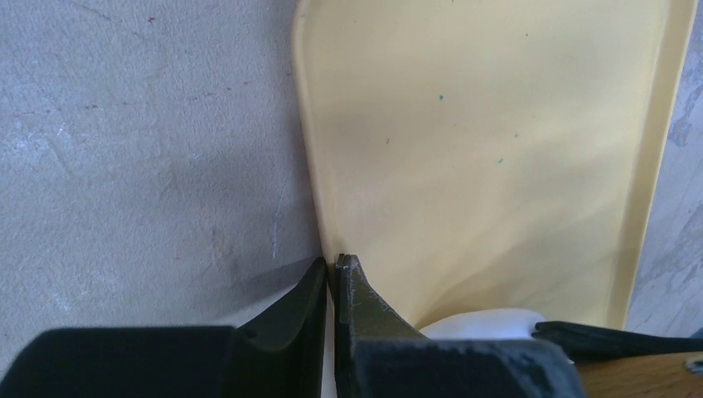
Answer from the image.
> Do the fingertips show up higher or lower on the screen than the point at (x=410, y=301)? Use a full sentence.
The fingertips are higher in the image.
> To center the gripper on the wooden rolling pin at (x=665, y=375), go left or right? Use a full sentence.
In the photo, the wooden rolling pin at (x=665, y=375) is found to the right of the gripper.
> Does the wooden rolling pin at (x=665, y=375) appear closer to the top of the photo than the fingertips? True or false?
False.
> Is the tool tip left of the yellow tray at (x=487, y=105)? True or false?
True
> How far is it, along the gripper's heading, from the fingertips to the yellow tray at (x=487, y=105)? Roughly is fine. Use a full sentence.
The yellow tray at (x=487, y=105) lies ahead of the gripper tips, along the gripper axis, by 6 centimetres.
